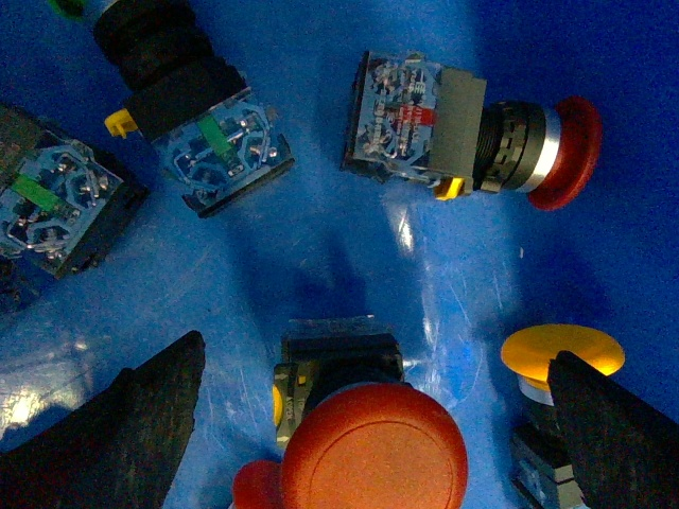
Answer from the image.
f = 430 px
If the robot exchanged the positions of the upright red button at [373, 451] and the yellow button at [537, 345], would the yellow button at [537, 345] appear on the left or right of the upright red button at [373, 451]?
left
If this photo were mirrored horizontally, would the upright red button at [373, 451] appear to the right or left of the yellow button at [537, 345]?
right
